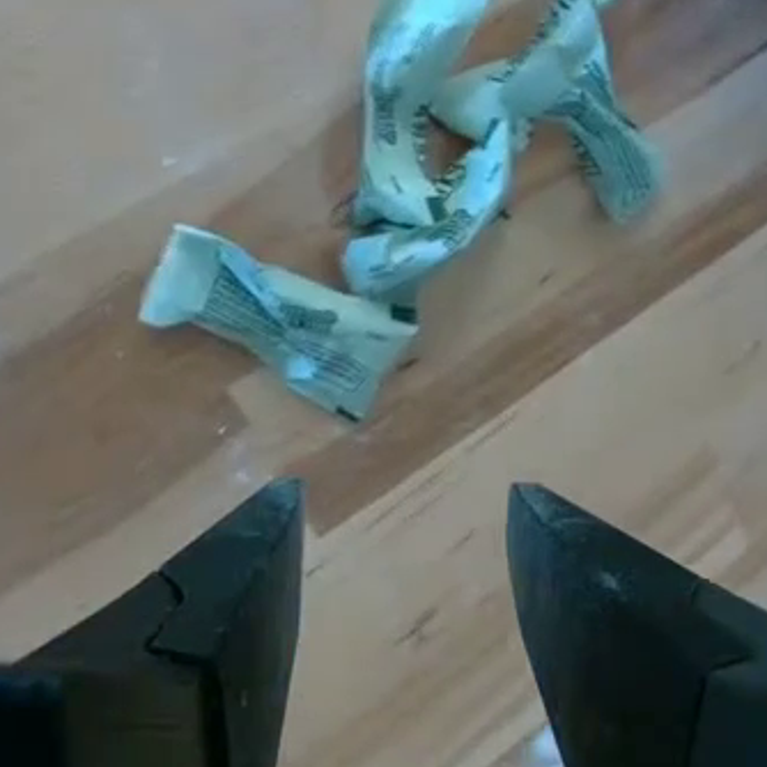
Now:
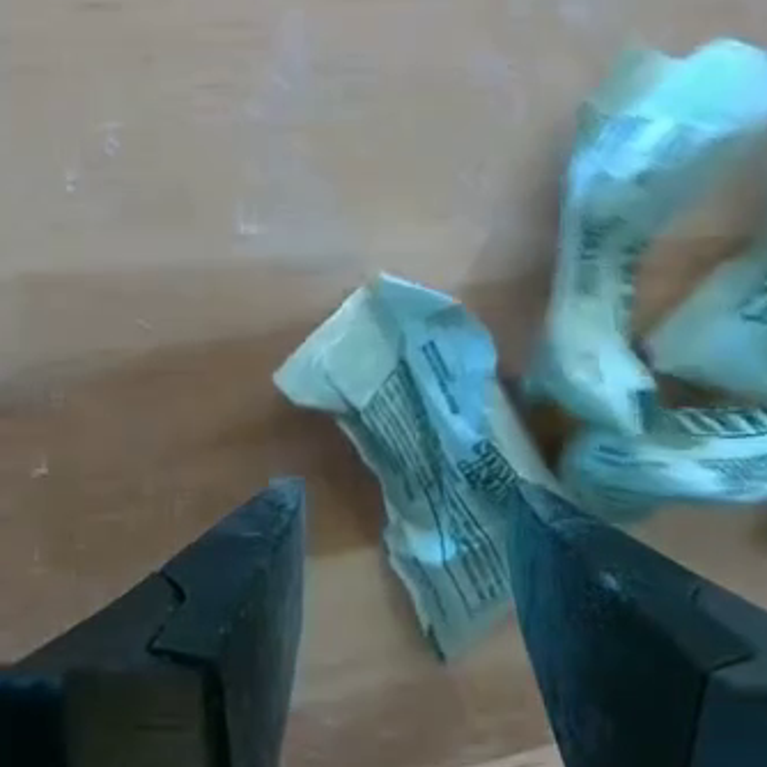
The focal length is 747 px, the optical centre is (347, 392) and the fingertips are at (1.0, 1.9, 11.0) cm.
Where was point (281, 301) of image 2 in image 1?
[188, 214]
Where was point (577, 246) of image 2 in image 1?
[376, 110]
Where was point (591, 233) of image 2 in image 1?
[384, 99]
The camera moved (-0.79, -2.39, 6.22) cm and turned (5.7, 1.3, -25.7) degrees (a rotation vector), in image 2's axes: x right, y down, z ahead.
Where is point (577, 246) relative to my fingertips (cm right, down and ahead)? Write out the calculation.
Match in image 1: (376, 110)
Lens distortion: small
Corrected for the turn = (376, 110) rotated by (-5.7, -1.3, 25.7) degrees = (458, 225)
Parallax in x = 458 - 577 = -119 px
Pixels from centre = 458 - 347 = 111 px
Depth = (focal length × move right - pixels from centre × move ahead) / parallax = (747 × (-0.79) - 111 × 6.22) / (-119) = (-590.13 - 690.42) / (-119) = -1280.55 / (-119) = 10.8 cm
Right of the camera = (x - centre x) × depth / focal length = (577 - 347) × 10.8 / 747 = 3.3 cm
Down from the camera = (y - centre y) × depth / focal length = (246 - 392) × 10.8 / 747 = -2.1 cm
Offset = (right, down, depth) - fingertips = (3.3, -2.1, 10.8) - (1.0, 1.9, 11.0) = (2.3, -4.0, -0.2) cm
Is that point where the fingertips would close? no
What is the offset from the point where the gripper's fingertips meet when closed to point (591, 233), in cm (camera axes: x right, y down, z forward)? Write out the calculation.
Match in image 1: (384, 99)
Lens distortion: small
Corrected for the turn = (384, 99) rotated by (-5.7, -1.3, 25.7) degrees = (470, 219)
Parallax in x = 470 - 591 = -121 px
Pixels from centre = 470 - 347 = 123 px
Depth = (focal length × move right - pixels from centre × move ahead) / parallax = (747 × (-0.79) - 123 × 6.22) / (-121) = (-590.13 - 765.06) / (-121) = -1355.19 / (-121) = 11.2 cm
Right of the camera = (x - centre x) × depth / focal length = (591 - 347) × 11.2 / 747 = 3.7 cm
Down from the camera = (y - centre y) × depth / focal length = (233 - 392) × 11.2 / 747 = -2.4 cm
Offset = (right, down, depth) - fingertips = (3.7, -2.4, 11.2) - (1.0, 1.9, 11.0) = (2.7, -4.3, 0.2) cm
Is that point where the fingertips would close? no
